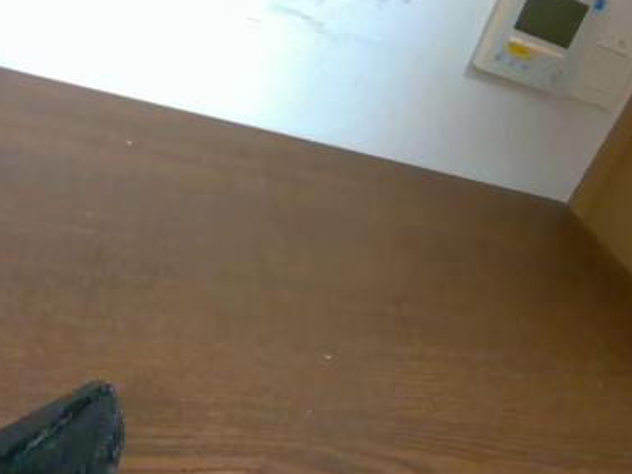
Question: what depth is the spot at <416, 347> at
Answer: Approximately 395 millimetres.

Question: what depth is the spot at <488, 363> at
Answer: Approximately 403 millimetres.

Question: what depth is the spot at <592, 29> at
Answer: Approximately 604 millimetres.

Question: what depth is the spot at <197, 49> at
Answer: Approximately 569 millimetres.

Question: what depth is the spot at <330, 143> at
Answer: Approximately 653 millimetres.

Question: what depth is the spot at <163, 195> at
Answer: Approximately 459 millimetres.

